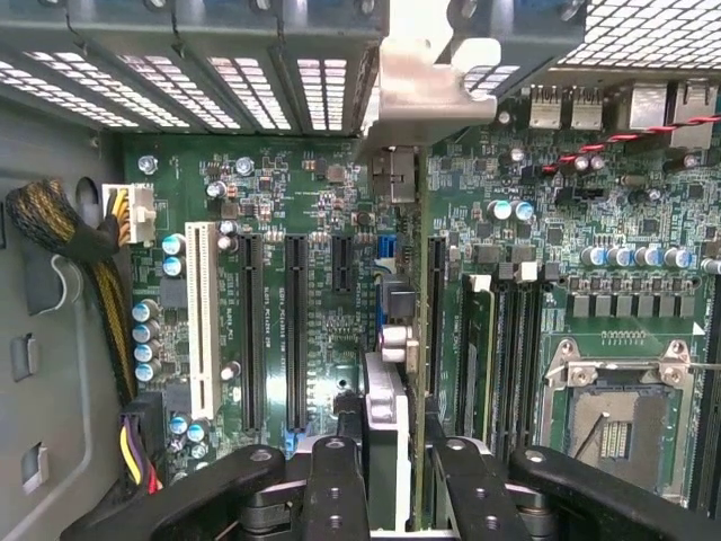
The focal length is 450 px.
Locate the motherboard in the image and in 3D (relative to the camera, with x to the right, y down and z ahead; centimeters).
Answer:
(327, 204), at (-1.4, -3.2, 19.8)

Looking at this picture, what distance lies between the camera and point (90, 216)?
0.18 meters

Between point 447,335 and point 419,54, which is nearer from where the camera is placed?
point 419,54

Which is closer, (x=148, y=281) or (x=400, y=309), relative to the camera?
(x=400, y=309)

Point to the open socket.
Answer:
(614, 423)

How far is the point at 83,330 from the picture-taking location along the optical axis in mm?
175

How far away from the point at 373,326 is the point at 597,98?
0.446 ft

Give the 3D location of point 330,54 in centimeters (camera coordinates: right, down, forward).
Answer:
(-0.6, -4.9, 9.8)

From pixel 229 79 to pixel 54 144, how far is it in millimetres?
83

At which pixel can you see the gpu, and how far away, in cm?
[386,434], 12.6 cm

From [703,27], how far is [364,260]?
0.14 m

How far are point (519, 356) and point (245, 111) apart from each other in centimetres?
16.0

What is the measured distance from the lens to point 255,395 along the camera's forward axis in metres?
0.20

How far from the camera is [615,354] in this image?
214 millimetres

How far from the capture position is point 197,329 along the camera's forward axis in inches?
7.43

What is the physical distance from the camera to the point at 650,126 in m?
0.17

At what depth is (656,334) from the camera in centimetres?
21.4

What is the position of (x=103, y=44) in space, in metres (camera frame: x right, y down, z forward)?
(-0.053, -0.048, 0.091)

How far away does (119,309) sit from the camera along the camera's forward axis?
186 mm

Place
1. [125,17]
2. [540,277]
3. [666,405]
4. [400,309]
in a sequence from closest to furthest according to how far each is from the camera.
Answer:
[125,17] → [400,309] → [540,277] → [666,405]
